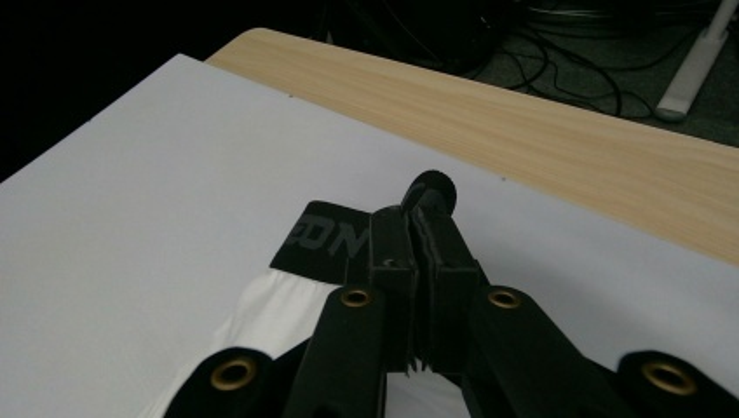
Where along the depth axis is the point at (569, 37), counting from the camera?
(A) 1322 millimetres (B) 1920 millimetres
(A) 1322 millimetres
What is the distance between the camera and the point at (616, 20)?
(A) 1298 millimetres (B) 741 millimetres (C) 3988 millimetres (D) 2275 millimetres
(A) 1298 millimetres
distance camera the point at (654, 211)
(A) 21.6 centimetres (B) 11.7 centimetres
(A) 21.6 centimetres
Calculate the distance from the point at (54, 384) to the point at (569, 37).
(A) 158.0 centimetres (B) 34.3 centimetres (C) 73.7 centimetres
(A) 158.0 centimetres
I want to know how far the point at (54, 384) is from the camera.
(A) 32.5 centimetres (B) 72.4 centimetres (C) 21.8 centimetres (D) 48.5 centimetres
(C) 21.8 centimetres
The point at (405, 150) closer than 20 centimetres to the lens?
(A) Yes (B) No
(B) No
